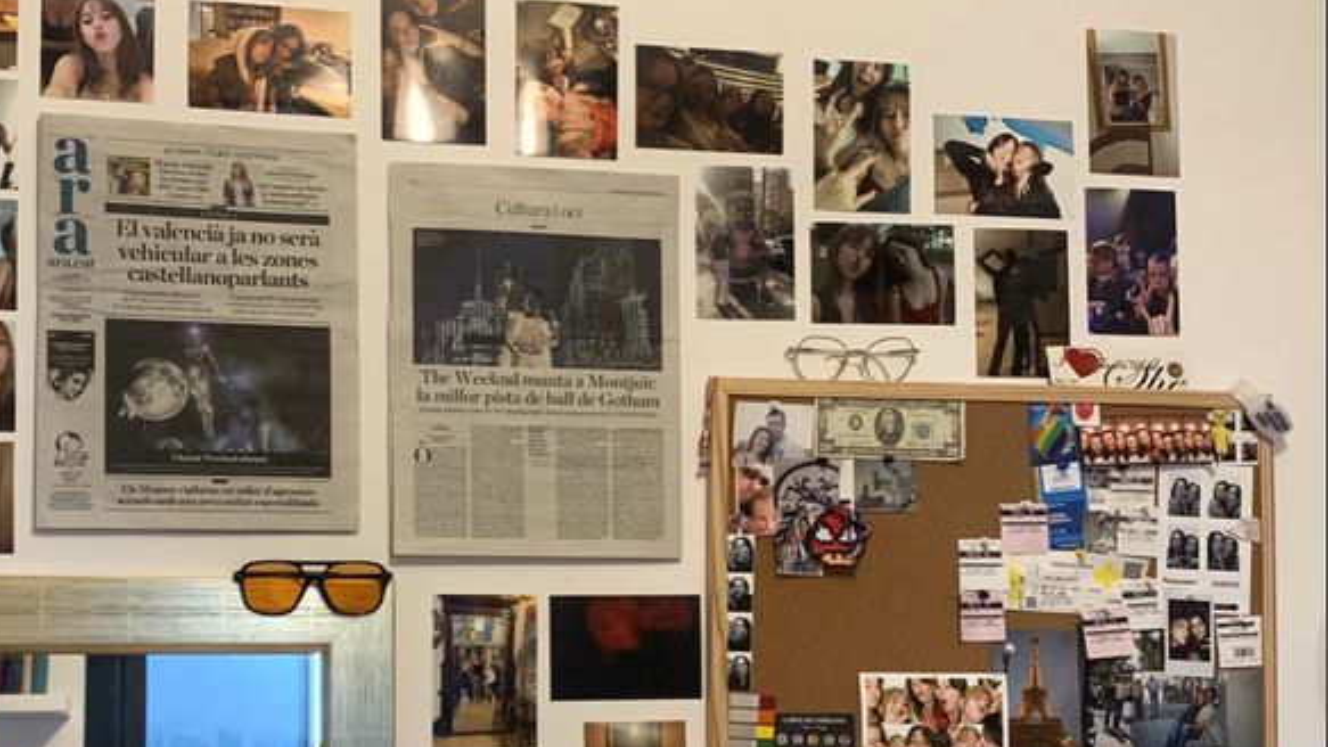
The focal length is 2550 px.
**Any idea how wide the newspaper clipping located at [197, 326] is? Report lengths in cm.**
28.1cm

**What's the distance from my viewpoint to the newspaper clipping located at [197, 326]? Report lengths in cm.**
226.9cm

